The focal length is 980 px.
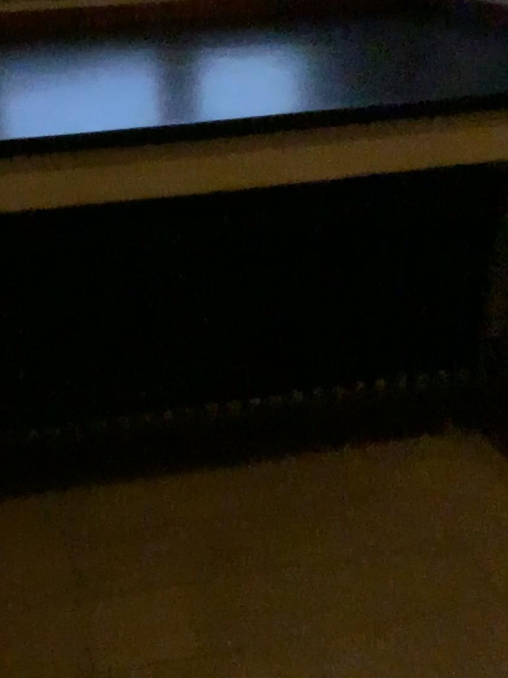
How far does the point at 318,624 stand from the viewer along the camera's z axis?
189cm

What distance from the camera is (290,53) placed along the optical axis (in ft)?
8.96

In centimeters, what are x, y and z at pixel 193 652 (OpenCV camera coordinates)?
(-11, 59, 183)

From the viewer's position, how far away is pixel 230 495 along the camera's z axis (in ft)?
7.46

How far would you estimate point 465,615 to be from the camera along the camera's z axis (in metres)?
1.91

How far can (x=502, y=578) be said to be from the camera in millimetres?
2012

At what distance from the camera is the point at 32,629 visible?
188 cm

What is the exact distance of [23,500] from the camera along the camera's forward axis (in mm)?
2254

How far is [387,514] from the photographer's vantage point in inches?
86.8

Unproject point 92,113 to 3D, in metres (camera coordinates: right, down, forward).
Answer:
(-0.34, -0.47, 2.05)

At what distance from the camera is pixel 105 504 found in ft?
7.35
